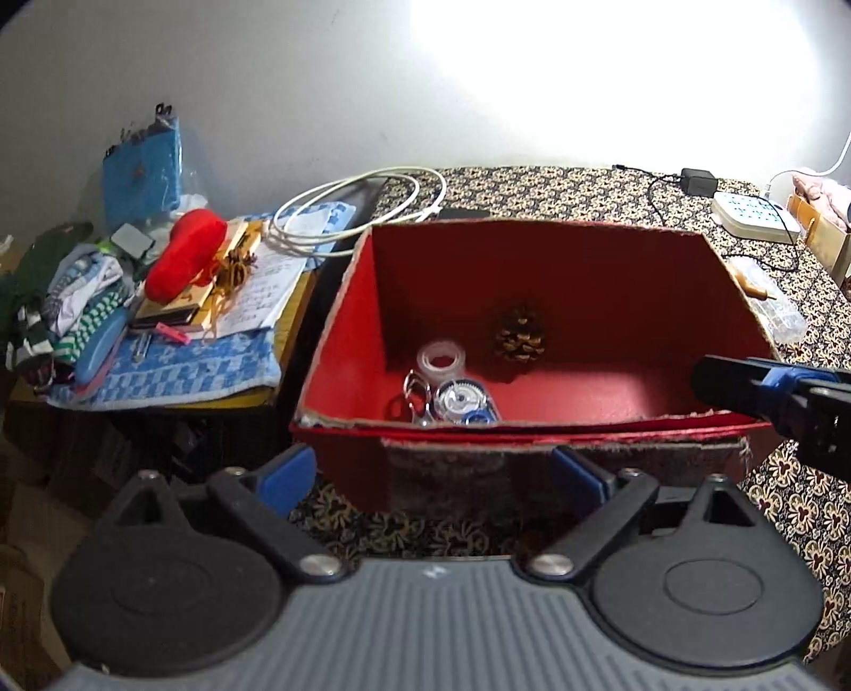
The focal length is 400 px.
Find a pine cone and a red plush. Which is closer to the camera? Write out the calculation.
Pine cone: at (518, 333), depth: about 32.3 cm
Red plush: at (183, 253), depth: about 43.4 cm
Compare the depths: 32.3 < 43.4
Closer: pine cone
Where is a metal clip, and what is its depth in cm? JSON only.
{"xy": [417, 391], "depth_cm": 33.3}
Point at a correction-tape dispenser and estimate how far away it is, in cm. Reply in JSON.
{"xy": [461, 402], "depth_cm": 31.4}
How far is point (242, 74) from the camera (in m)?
0.488
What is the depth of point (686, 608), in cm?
4.3
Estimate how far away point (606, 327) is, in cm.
33.5
